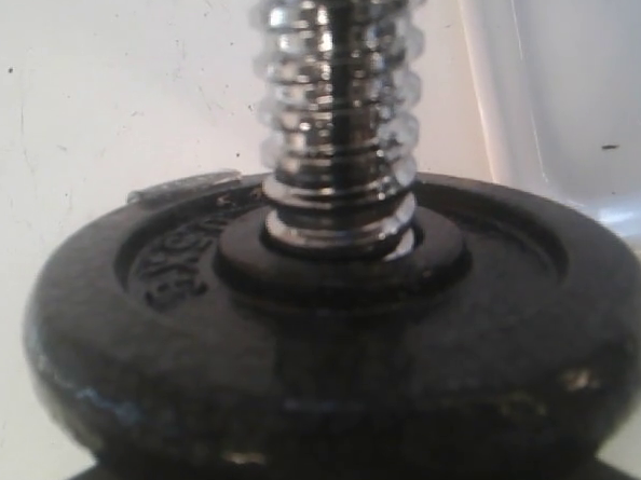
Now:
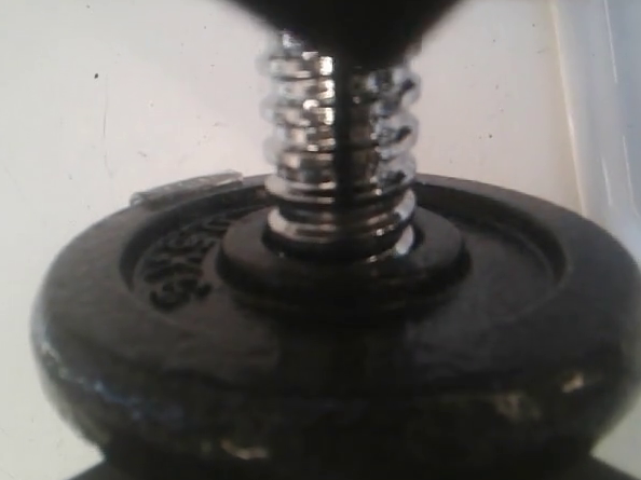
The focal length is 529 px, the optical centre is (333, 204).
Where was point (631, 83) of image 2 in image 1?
[540, 55]
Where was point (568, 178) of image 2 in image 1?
[484, 151]
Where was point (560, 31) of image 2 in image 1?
[470, 7]
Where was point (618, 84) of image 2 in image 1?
[528, 56]
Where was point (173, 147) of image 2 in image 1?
[97, 139]
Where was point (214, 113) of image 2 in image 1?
[135, 103]
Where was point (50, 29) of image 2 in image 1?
out of view
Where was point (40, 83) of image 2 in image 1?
out of view
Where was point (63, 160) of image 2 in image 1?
out of view
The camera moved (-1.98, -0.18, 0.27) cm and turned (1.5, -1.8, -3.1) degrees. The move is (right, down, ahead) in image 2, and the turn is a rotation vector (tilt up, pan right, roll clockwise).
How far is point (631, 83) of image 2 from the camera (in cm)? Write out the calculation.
Match in image 1: (540, 55)
Lens distortion: small
With the camera's turn undone = (540, 55) rotated by (-1.5, 1.8, 3.1) degrees = (565, 80)
Shift in x = 565 − 631 = -66 px
Pixels from centre = 565 − 333 = 232 px
Depth = (focal length × move right − pixels from centre × move ahead) / shift = (529 × (-1.98) − 232 × 0.27) / (-66) = (-1047.42 − 62.64) / (-66) = -1110.06 / (-66) = 16.8 cm
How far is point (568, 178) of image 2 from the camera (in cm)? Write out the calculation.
Match in image 1: (484, 151)
Lens distortion: small
With the camera's turn undone = (484, 151) rotated by (-1.5, 1.8, 3.1) degrees = (504, 173)
Shift in x = 504 − 568 = -64 px
Pixels from centre = 504 − 333 = 171 px
Depth = (focal length × move right − pixels from centre × move ahead) / shift = (529 × (-1.98) − 171 × 0.27) / (-64) = (-1047.42 − 46.17) / (-64) = -1093.59 / (-64) = 17.1 cm
